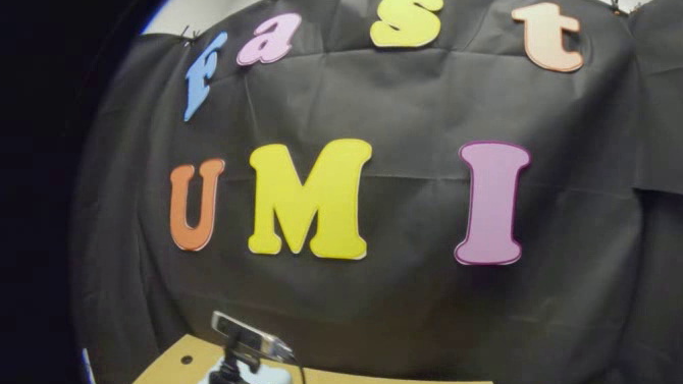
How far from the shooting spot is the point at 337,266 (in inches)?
31.47

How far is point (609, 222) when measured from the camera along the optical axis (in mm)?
663

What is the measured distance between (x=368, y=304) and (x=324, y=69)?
693mm

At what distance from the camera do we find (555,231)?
0.69m

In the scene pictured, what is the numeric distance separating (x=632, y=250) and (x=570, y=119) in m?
0.43

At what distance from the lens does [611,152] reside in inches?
26.76

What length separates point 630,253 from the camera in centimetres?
62.8

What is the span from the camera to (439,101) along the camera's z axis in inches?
29.71

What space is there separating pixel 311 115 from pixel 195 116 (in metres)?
0.43

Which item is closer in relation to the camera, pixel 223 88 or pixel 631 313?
pixel 631 313

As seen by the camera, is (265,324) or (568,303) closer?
(568,303)

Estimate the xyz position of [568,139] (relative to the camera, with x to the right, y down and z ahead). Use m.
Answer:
(0.519, -0.186, 0.678)

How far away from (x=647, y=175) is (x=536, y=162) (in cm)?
33.9

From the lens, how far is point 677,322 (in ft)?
1.45

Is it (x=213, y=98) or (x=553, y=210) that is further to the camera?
(x=213, y=98)

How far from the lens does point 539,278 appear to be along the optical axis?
68.3 cm

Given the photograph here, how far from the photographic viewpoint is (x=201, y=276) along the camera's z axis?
3.104ft

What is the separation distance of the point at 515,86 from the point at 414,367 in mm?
862

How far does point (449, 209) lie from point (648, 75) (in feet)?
2.48

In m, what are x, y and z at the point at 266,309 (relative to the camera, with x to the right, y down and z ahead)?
(-0.225, 0.347, 0.878)

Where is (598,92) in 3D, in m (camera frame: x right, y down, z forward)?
(0.617, -0.366, 0.674)
